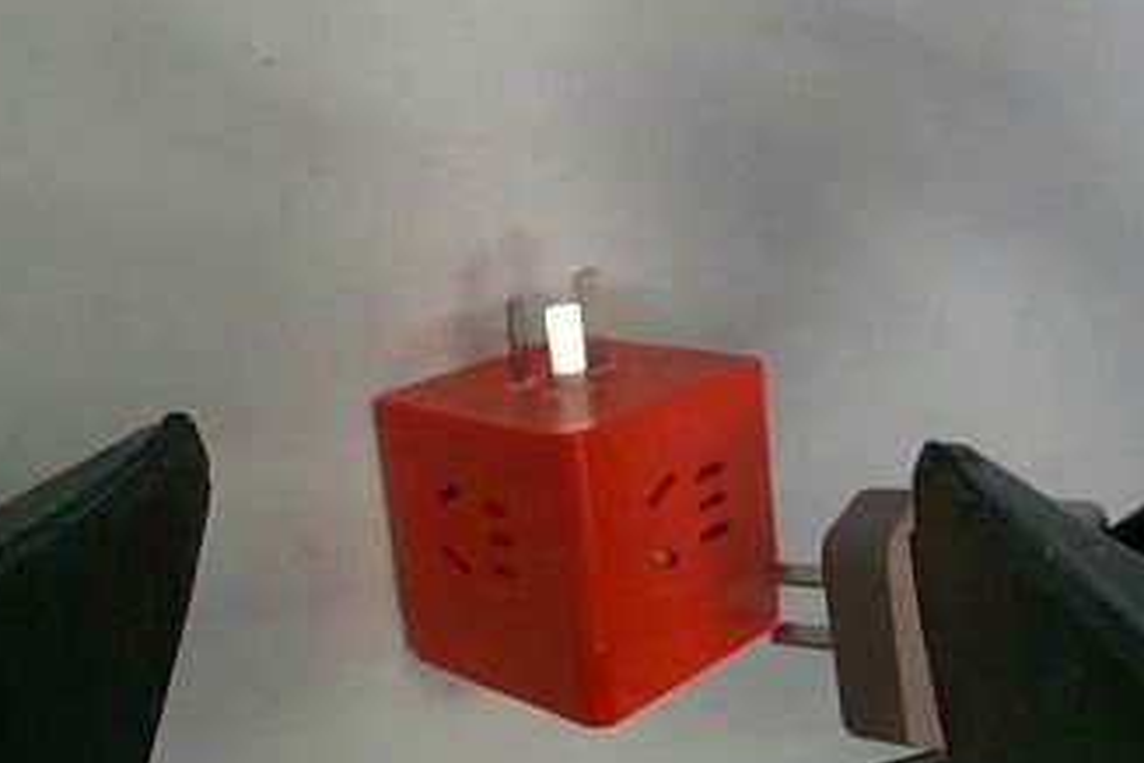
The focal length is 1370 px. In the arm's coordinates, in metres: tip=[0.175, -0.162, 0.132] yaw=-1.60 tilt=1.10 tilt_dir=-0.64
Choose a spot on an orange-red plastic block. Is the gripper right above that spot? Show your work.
Orange-red plastic block: pixel (582, 530)
Where the gripper would land: (32, 372)
Offset right in the picture ≈ 0.073 m
Offset up in the picture ≈ -0.029 m
Picture right, in the arm's axes = (cos(yaw), sin(yaw)) = (cos(-1.60), sin(-1.60)) = (-0.029, -1.000)
Picture up, in the arm's axes = (-sin(yaw), cos(yaw)) = (1.000, -0.029)
Move = offset right × picture right + offset up × picture up = 0.073 × (-0.029, -1.000) + (-0.029) × (1.000, -0.029) = (-0.031, -0.072) m
Goal = tip + move = (0.175, -0.162) + (-0.031, -0.072) = (0.144, -0.234) m
Length of the move = √((-0.031)² + (-0.072)²) = 0.078 m
Lined up (within 0.02 m)? 0.078 ≥ 0.02, so no
